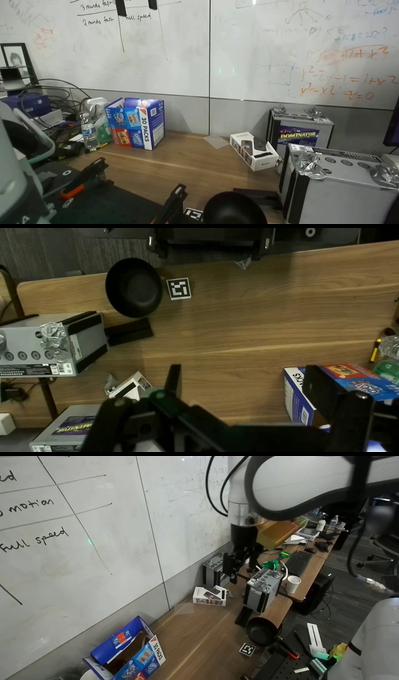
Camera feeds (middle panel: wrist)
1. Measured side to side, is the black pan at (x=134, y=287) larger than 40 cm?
nope
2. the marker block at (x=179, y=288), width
about 7.0 cm
